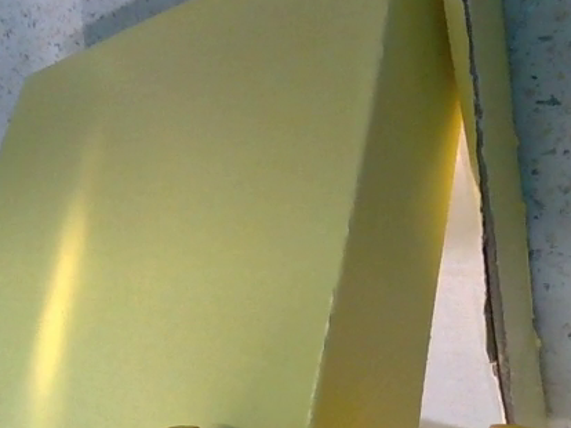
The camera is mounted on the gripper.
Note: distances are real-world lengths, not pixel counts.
The segment joining pixel 535,82 and pixel 395,140 has a length of 49 millimetres.
As the crow flies, pixel 320,42 to pixel 322,282 is 50 millimetres.
Comparing pixel 473,367 with pixel 535,82, the object at greater depth is pixel 473,367.
Seen from the camera, pixel 320,42 lies at a depth of 109 millimetres.
From where the picture was taken, pixel 261,377 is about 92 millimetres away.
Pixel 563,35 is at a depth of 117 millimetres.
